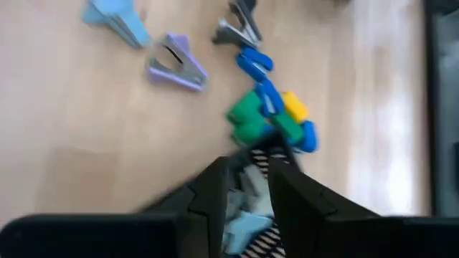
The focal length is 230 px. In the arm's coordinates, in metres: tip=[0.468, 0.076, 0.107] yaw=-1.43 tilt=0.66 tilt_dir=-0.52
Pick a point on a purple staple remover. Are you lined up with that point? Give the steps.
Purple staple remover: at (188, 76)
Spot straight below the gripper: (185, 165)
Gap right in the picture ≈ -0.002 m
Gap up in the picture ≈ 0.082 m
Picture right, in the arm's axes = (cos(yaw), sin(yaw)) = (cos(-1.43), sin(-1.43)) = (0.140, -0.990)
Picture up, in the arm's axes = (-sin(yaw), cos(yaw)) = (0.990, 0.140)
Move = gap right * picture right + gap up * picture up = -0.002 * (0.140, -0.990) + 0.082 * (0.990, 0.140) = (0.081, 0.013) m
Target = tip + move = (0.468, 0.076) + (0.081, 0.013) = (0.549, 0.089) m
Length of the move = sqrt(0.081^2 + 0.013^2) = 0.082 m
Lined up (within 0.02 m)? 0.082 >= 0.02, so no
